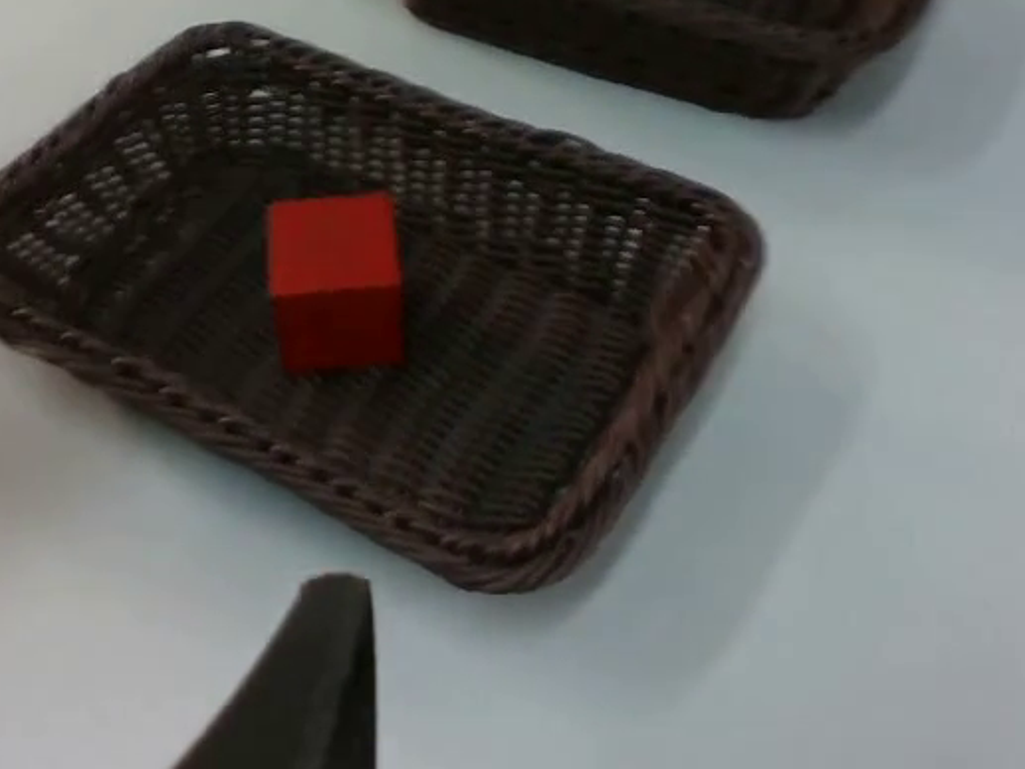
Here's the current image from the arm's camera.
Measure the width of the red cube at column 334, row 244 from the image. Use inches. 2.0 inches
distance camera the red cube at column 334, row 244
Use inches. 18.5 inches
